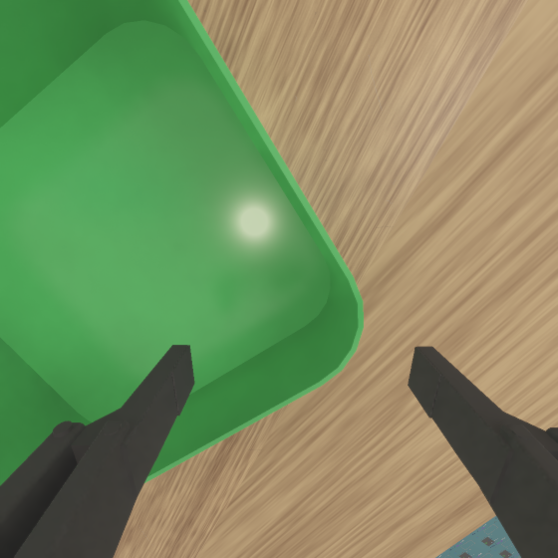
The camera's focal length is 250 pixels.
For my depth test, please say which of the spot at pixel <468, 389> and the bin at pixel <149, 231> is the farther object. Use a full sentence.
Given the spot at pixel <468, 389> and the bin at pixel <149, 231>, the farther one from the lens is the bin at pixel <149, 231>.
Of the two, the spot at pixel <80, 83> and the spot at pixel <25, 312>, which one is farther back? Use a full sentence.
Of the spot at pixel <80, 83> and the spot at pixel <25, 312>, the more distant from the viewpoint is the spot at pixel <25, 312>.
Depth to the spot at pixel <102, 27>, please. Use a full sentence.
Judging by eye, the spot at pixel <102, 27> is 5.1 inches from the camera.
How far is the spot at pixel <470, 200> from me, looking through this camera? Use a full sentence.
Measured from the camera, the spot at pixel <470, 200> is 6.3 inches away.
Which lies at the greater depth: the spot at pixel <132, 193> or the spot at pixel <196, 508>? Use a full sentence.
Of the spot at pixel <132, 193> and the spot at pixel <196, 508>, the camera is farther from the spot at pixel <196, 508>.
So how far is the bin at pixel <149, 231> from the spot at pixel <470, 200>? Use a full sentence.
The bin at pixel <149, 231> and the spot at pixel <470, 200> sit about 8.0 inches from each other.
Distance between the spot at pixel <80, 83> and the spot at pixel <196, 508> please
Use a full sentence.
The distance from the spot at pixel <80, 83> to the spot at pixel <196, 508> is 12.8 inches.
